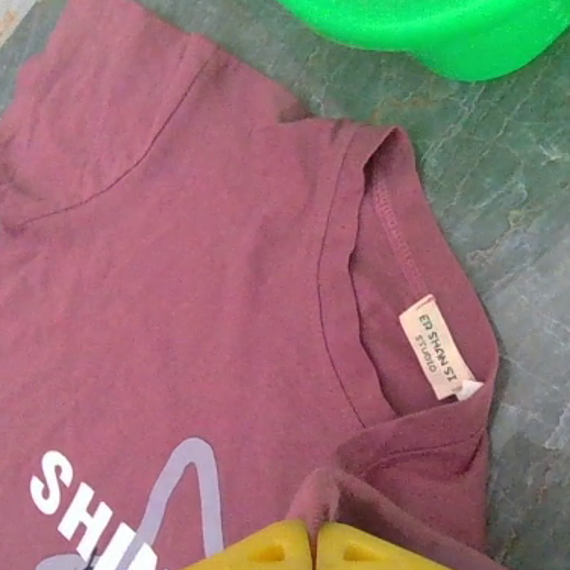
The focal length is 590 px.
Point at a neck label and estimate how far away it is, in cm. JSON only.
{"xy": [440, 344], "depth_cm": 24.4}
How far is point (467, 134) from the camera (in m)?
0.255
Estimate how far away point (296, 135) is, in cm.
28.9
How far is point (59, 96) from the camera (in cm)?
37.3
